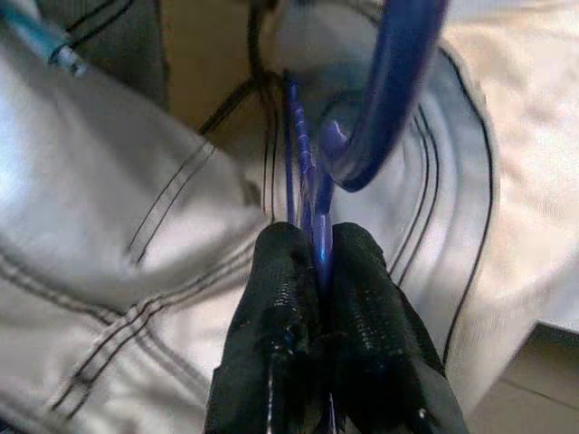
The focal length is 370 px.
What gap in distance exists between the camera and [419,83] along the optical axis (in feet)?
0.184

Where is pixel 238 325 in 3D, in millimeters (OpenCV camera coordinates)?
(-8, 19, 64)

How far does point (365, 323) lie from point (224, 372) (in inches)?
0.95

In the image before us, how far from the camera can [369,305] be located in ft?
0.211

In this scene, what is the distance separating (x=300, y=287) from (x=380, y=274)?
0.054 feet

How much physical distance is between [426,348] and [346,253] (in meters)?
0.023

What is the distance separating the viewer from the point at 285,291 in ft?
0.213

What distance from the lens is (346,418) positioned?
0.062 metres

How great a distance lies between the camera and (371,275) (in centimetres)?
7.1

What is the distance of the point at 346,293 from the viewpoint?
68 mm

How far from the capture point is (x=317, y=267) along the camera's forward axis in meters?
0.077

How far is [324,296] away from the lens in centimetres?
7.3

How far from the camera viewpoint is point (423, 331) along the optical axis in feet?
0.214

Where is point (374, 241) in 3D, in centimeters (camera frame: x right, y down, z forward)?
(2.0, 0.6, 8.6)

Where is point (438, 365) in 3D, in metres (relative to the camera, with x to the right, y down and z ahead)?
(0.025, 0.025, 0.062)
